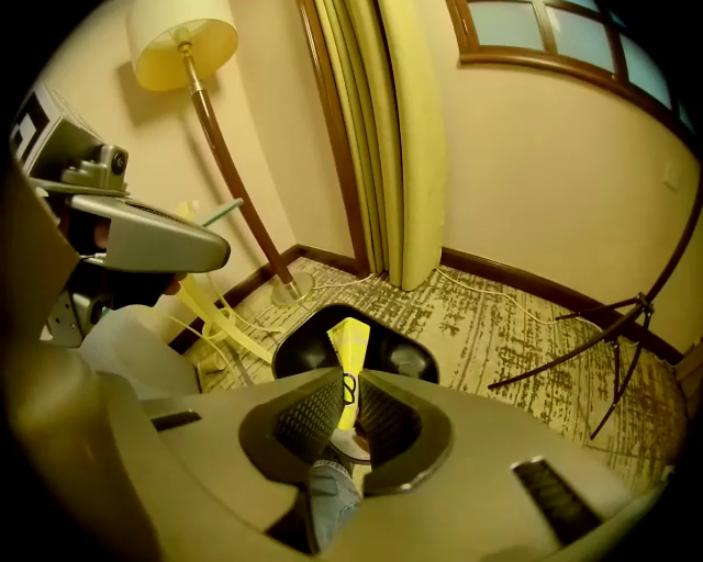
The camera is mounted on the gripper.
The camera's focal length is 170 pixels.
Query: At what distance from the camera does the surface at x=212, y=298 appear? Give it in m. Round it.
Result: about 0.83 metres
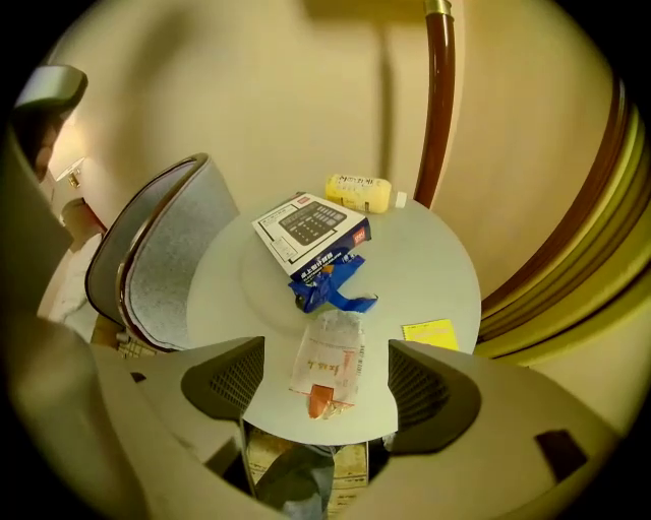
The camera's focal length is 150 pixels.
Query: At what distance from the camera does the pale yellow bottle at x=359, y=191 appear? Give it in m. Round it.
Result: about 0.26 metres
